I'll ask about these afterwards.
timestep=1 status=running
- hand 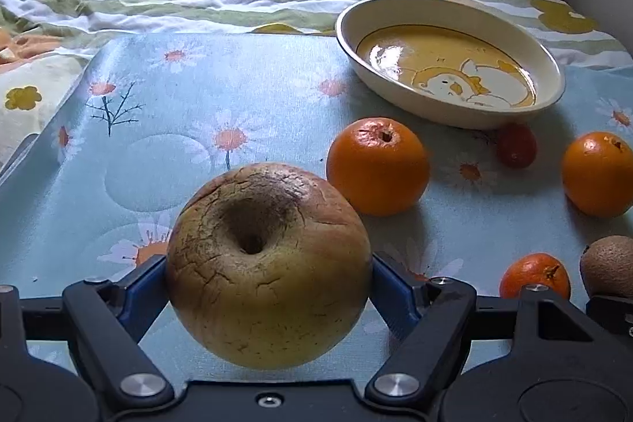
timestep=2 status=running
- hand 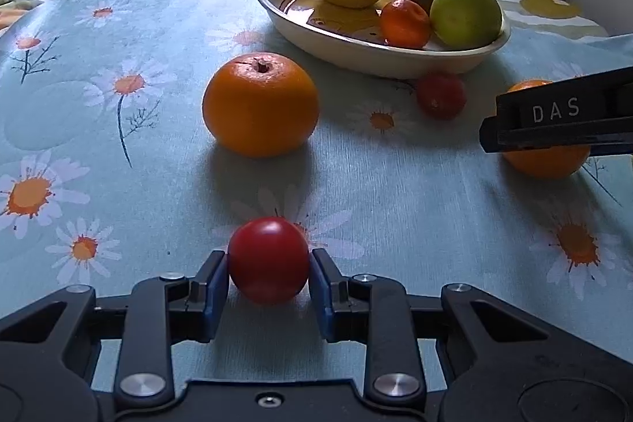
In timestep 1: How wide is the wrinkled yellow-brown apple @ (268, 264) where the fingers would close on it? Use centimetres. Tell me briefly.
roughly 6 cm

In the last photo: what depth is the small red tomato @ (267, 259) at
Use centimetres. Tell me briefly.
About 14 cm.

